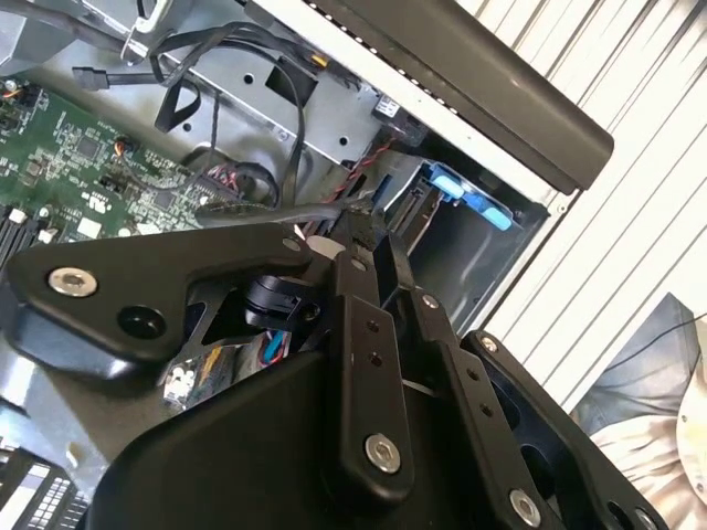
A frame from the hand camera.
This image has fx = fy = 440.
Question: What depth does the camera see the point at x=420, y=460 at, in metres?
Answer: Around 0.075 metres

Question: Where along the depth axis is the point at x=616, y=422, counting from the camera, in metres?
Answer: Around 0.696 metres

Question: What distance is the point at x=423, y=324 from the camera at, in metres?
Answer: Around 0.114 metres

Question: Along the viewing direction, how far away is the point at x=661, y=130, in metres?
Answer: Around 0.389 metres

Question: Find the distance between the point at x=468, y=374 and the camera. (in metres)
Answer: Around 0.094 metres

